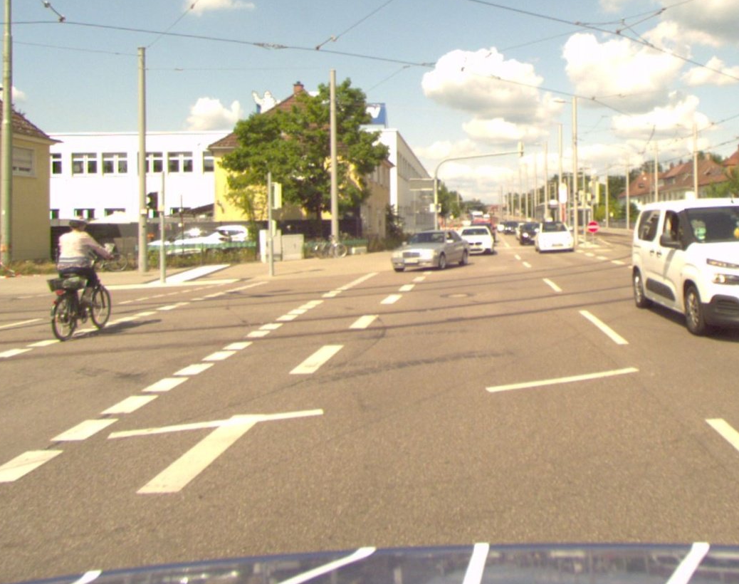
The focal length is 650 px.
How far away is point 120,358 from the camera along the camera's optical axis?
30.5ft

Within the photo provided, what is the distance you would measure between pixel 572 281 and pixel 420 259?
6.19 m

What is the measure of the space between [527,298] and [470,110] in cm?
1603

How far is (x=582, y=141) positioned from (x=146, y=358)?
3271 centimetres

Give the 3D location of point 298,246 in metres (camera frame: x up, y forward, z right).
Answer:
(2.14, 30.07, -2.88)

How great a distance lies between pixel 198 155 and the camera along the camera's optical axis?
62459mm

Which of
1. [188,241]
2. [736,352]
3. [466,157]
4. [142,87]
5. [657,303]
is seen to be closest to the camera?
[736,352]

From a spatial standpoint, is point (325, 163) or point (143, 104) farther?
point (325, 163)

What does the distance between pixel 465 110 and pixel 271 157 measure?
9.88 meters

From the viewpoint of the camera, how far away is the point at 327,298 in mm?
15136

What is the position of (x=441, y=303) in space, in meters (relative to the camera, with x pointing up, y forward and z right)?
(-0.22, 13.28, 1.57)

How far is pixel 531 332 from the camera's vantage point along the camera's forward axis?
939 cm

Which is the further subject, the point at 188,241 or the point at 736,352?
the point at 188,241

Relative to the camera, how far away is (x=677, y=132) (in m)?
29.0

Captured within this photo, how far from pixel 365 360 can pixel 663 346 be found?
12.2 feet

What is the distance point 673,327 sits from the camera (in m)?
8.35

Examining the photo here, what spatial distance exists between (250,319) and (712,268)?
316 inches

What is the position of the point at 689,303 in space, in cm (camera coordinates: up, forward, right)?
(-16, 775, 411)

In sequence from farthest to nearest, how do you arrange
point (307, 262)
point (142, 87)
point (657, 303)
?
point (307, 262)
point (142, 87)
point (657, 303)

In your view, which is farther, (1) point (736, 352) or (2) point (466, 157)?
(2) point (466, 157)

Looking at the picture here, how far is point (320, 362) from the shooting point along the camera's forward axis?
8218 millimetres

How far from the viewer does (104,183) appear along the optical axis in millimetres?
64116

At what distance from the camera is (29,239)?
3528cm
